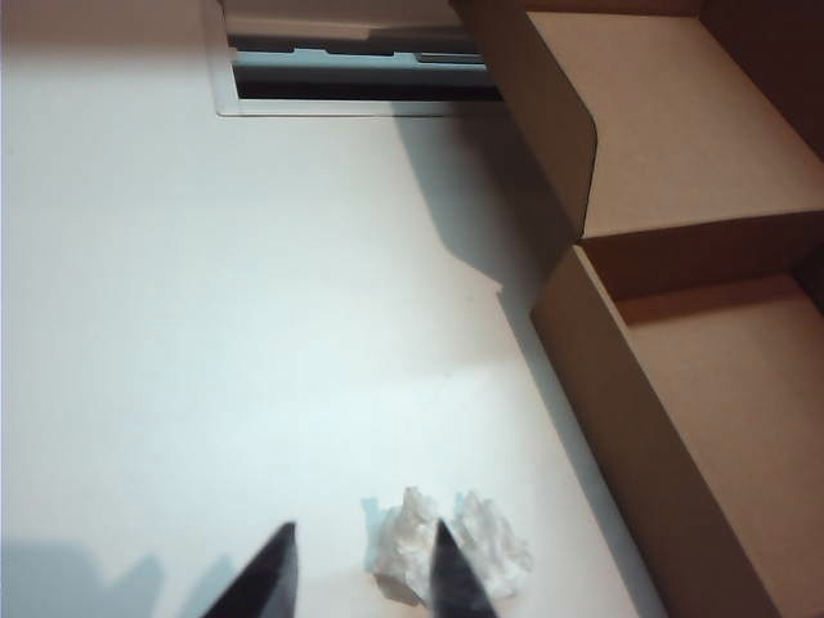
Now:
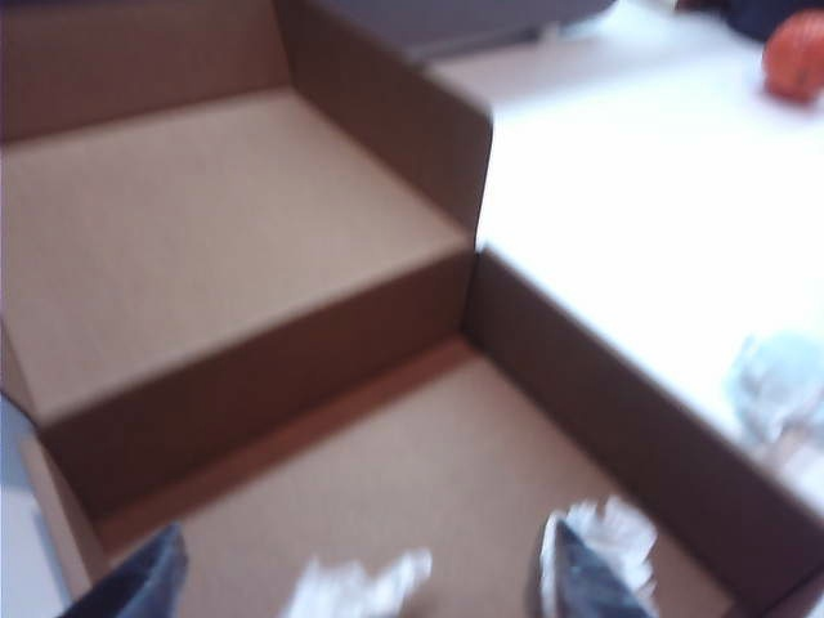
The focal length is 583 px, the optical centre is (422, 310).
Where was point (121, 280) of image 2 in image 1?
[609, 150]
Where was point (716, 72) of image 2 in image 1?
out of view
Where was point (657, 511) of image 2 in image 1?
out of view
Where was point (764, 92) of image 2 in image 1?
out of view
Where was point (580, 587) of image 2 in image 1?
on the gripper
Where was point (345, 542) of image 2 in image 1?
[704, 392]
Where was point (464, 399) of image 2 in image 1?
[790, 325]
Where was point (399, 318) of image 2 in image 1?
[775, 245]
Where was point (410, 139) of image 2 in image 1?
out of view
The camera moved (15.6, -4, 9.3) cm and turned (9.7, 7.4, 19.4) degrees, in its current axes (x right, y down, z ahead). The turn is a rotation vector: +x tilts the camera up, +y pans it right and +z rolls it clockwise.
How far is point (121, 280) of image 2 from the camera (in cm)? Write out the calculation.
Same point in image 1: (609, 150)
Lens distortion: small
Corrected for the turn = (609, 150) rotated by (-9.7, -7.4, -19.4) degrees = (482, 217)
Parallax in x = 482 - 121 = 361 px
Pixels from centre = 482 - 422 = 60 px
Depth = (focal length × move right - pixels from centre × move ahead) / parallax = (583 × 15.6 - 60 × 9.3) / 361 = (9094.8 - 558) / 361 = 8536.8 / 361 = 23.6 cm
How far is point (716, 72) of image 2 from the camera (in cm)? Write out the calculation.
Same point in image 1: out of view, so can't triangulate
Estimated depth ≈ 64.7 cm
